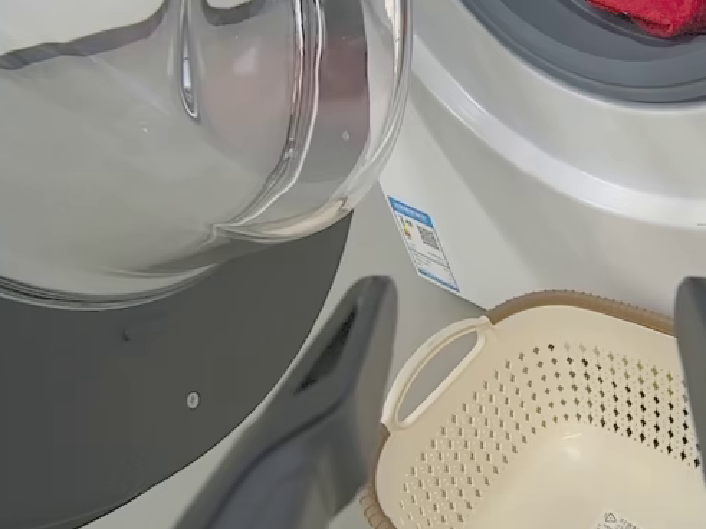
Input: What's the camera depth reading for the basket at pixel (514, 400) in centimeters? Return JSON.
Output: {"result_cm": 55.6}
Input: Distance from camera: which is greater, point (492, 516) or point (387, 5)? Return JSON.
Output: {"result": "point (492, 516)"}
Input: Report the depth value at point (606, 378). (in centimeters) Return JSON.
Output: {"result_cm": 52.7}
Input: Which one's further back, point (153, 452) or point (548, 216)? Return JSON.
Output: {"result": "point (548, 216)"}
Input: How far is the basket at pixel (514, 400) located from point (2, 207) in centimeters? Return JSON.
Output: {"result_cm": 41.1}
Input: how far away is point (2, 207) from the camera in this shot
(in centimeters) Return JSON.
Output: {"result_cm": 24.2}
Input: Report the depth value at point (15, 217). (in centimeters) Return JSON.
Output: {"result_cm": 24.6}
